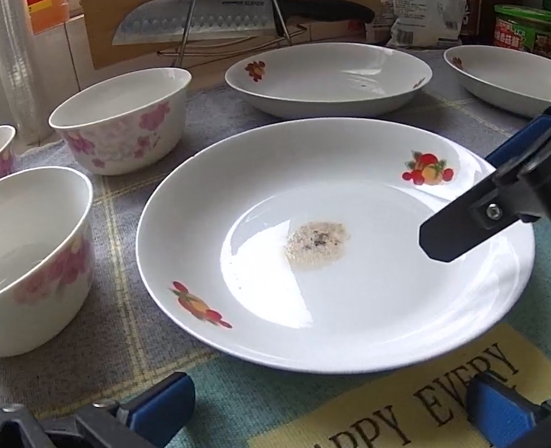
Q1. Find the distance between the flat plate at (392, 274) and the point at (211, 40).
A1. 35.6 cm

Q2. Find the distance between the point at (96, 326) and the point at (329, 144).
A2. 17.4 cm

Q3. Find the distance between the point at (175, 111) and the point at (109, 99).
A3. 8.9 cm

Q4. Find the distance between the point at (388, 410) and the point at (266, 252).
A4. 10.2 cm

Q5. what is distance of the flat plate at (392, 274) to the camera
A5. 19.8 cm

